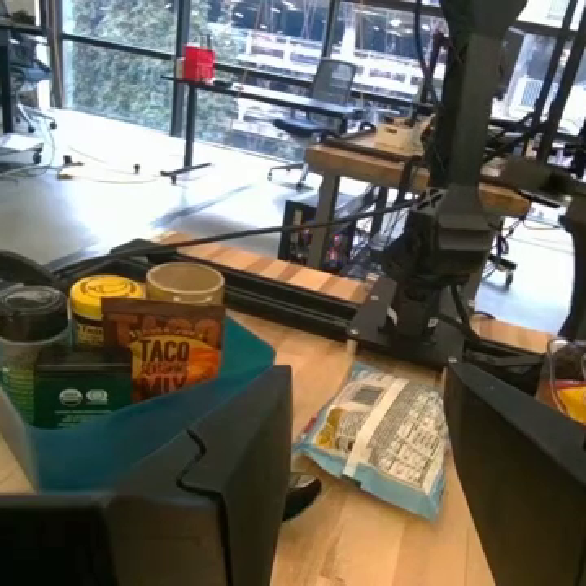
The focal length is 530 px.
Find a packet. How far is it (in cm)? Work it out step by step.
Location: (375, 438)
Opposite edges: (326, 404), (444, 461)
Apparent span = sqrt((444 - 326)^2 + (461 - 404)^2) = 131 px
Physical span: about 10.1 cm
Distance from the camera = focal length * physical span / apparent span = 530 * 10.1 / 131 = 40.9 cm
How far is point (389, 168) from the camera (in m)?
1.813
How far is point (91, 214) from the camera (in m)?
3.378
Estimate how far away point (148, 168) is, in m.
4.492
